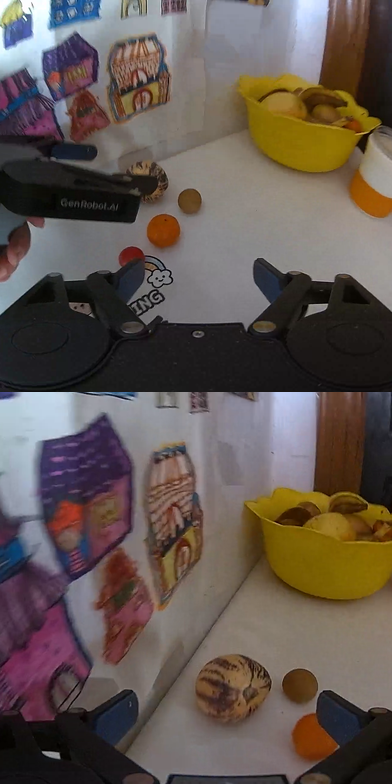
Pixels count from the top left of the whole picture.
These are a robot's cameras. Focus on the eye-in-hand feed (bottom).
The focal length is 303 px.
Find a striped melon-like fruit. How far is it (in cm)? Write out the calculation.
Position in the image: (233, 687)
Opposite edges: (209, 717), (251, 658)
Size in pixels = sqrt((251 - 209)^2 + (717 - 658)^2) = 72 px
Actual size ≈ 5.0 cm
Depth = focal length * actual size / size in pixels = 303 * 5.0 / 72 = 21.0 cm
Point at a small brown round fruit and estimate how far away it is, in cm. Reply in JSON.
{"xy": [300, 684], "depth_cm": 22.5}
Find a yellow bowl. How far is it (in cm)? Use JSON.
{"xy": [329, 566], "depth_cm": 29.7}
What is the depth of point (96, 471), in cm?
11.5
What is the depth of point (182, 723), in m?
0.211
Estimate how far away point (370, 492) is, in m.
0.585
